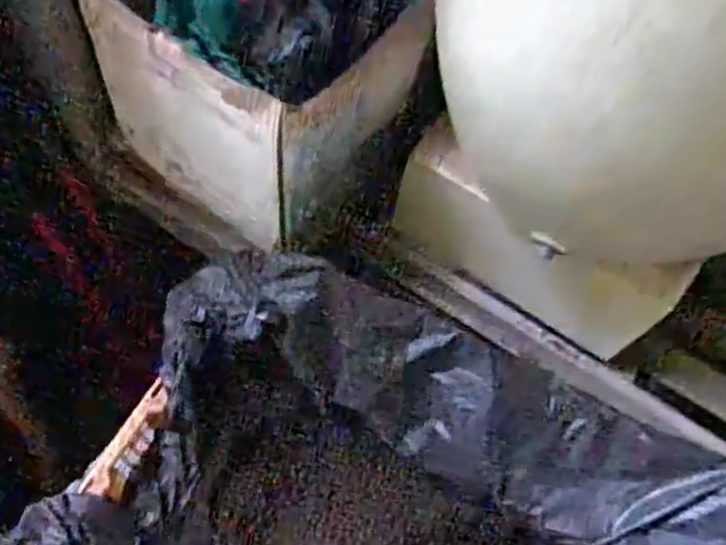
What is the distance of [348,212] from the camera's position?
0.83 metres

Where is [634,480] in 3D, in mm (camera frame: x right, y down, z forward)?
(252, 199, 722)

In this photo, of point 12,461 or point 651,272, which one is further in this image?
point 12,461

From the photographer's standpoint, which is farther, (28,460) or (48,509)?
(28,460)

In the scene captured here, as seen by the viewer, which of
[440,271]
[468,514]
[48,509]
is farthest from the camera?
[440,271]

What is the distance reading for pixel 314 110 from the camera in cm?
69.5

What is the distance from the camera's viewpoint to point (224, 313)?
774mm

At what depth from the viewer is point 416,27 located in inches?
30.01

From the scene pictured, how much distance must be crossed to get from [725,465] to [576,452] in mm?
127

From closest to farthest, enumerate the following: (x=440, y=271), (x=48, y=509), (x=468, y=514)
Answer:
(x=48, y=509), (x=468, y=514), (x=440, y=271)

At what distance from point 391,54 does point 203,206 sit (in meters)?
0.27

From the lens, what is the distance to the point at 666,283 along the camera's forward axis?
2.473 feet

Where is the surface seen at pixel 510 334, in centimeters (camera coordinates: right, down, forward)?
(15.9, 7.4, 85.6)

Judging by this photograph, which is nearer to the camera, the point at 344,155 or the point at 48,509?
the point at 48,509

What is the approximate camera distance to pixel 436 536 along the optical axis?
0.73 meters

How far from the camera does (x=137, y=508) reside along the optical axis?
71.3cm

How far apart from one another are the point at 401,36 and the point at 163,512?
51.8 centimetres

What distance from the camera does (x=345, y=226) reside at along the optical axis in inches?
32.65

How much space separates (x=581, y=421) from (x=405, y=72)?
374 mm

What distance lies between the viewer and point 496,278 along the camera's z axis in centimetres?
84.1

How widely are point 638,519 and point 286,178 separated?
0.47 m

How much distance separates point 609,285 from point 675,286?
0.187 feet

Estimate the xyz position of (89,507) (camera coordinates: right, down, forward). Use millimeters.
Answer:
(-266, 228, 679)
